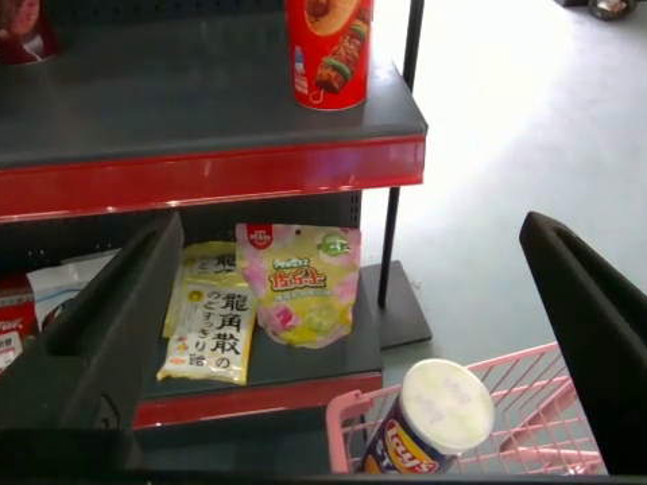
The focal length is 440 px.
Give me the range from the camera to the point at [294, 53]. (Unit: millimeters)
Around 347 millimetres.
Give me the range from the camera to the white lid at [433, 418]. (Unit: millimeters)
Around 312 millimetres.
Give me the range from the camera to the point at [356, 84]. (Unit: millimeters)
Around 361 millimetres.
